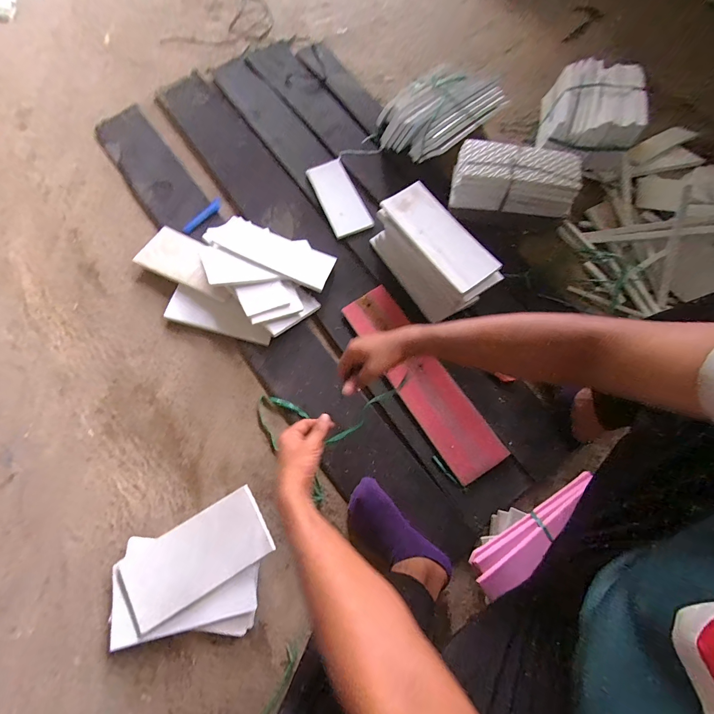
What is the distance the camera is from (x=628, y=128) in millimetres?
836

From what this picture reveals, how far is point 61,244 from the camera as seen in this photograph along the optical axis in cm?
90.2

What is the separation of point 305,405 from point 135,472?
39.6 centimetres

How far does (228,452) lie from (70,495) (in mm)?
337

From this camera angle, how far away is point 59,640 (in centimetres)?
62.5

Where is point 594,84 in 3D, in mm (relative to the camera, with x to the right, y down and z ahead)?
(627, -718, 874)

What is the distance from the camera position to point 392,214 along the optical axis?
0.737 metres

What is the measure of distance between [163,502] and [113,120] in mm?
1121

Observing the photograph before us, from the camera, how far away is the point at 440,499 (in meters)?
0.700

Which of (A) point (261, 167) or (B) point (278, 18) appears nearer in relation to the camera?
(A) point (261, 167)

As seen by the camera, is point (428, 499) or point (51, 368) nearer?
point (428, 499)

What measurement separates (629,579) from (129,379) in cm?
95.1

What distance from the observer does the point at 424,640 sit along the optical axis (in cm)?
32.9

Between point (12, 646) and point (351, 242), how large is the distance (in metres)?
1.101

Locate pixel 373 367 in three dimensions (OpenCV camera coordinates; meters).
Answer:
(0.026, 0.016, 0.526)

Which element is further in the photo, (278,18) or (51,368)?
(278,18)

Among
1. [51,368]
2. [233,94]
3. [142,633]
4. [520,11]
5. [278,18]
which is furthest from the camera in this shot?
[520,11]

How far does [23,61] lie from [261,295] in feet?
4.061

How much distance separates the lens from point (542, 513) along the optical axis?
0.597 m

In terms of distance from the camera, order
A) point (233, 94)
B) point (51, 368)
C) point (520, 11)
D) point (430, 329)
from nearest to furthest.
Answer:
point (430, 329) < point (51, 368) < point (233, 94) < point (520, 11)

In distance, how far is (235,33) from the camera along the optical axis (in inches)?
44.90

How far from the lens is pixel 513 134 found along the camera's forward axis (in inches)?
38.23

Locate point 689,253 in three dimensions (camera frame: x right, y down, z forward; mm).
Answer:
(759, -236, 755)
